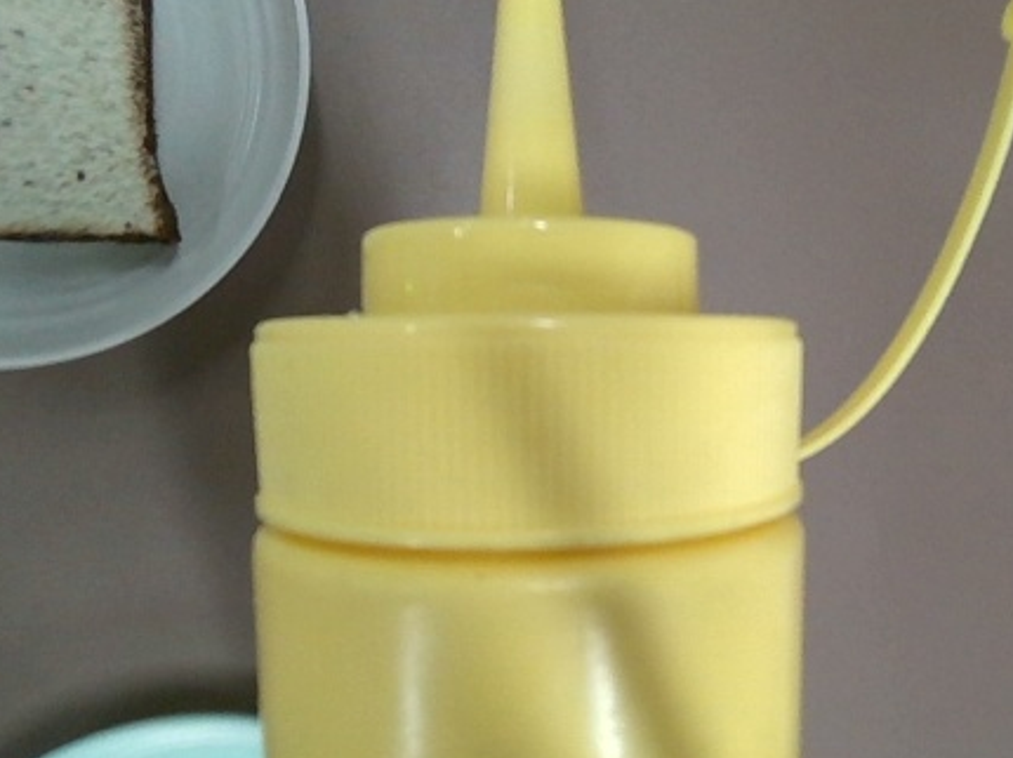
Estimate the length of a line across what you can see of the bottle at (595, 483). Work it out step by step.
Real size ≈ 5.4 cm
Edge pixels: (260, 483), (799, 483)
Size in pixels = 799 - 260 = 539 px
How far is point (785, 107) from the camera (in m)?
0.346
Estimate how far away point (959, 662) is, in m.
0.424
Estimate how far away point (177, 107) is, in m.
0.287
